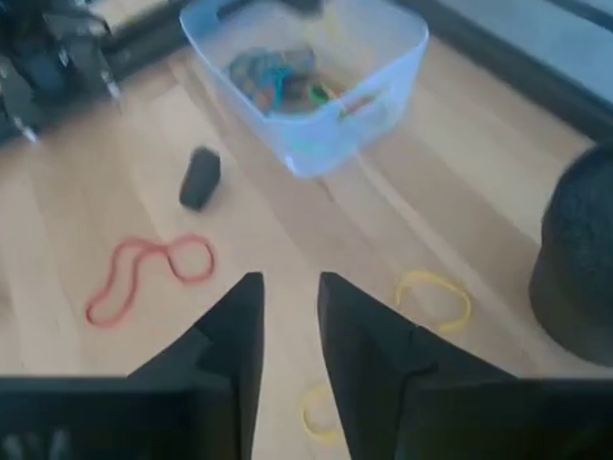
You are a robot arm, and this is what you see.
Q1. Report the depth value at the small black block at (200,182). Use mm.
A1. 369

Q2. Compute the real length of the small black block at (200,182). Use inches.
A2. 2.1

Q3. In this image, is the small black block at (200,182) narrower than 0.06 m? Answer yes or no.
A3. yes

